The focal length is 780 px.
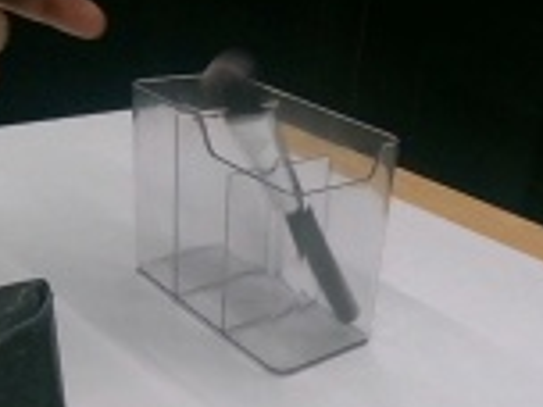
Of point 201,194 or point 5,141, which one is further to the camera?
point 5,141

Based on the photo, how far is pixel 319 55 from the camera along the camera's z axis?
62.92 inches

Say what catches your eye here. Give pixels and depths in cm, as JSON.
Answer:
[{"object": "box", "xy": [201, 169], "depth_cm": 35.0}]

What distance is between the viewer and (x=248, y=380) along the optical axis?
0.334 m

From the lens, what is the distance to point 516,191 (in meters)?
1.714

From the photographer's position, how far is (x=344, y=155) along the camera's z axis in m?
0.355

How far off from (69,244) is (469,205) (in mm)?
309

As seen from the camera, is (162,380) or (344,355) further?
(344,355)

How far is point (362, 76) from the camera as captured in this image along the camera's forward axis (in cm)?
166.6

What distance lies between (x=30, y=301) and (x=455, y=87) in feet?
5.721

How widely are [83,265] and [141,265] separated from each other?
0.031 meters

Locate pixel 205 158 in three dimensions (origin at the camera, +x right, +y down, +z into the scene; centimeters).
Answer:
(-2.8, -1.9, 34.5)

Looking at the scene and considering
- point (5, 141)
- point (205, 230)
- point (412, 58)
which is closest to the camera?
point (205, 230)

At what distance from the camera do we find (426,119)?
180.0 cm

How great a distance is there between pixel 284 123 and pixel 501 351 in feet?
0.510

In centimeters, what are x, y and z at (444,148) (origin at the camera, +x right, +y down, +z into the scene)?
(40.9, -12.9, 180.9)

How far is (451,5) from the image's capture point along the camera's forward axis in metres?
1.697

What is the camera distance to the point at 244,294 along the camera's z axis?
342mm
